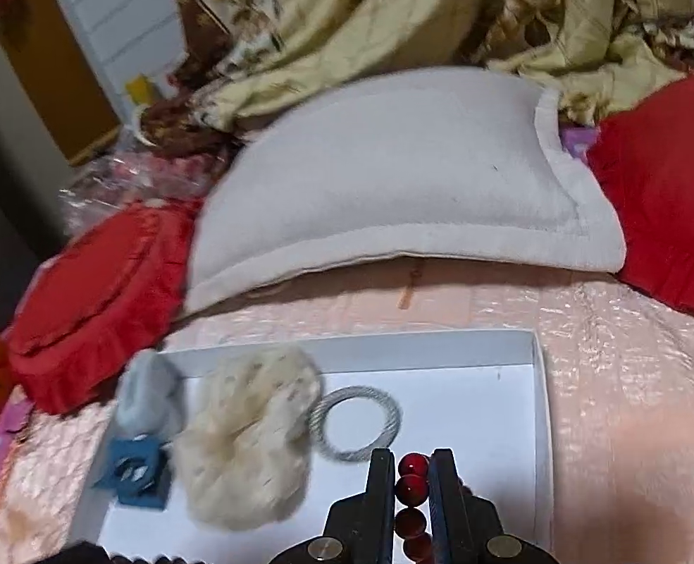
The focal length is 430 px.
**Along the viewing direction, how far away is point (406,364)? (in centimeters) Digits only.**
28.3

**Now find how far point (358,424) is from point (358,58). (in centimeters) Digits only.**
62.9

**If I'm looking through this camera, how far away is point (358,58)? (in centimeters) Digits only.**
67.8

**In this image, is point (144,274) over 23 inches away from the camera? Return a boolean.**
false

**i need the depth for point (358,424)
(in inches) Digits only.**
10.5

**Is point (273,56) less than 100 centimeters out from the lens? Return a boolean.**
true

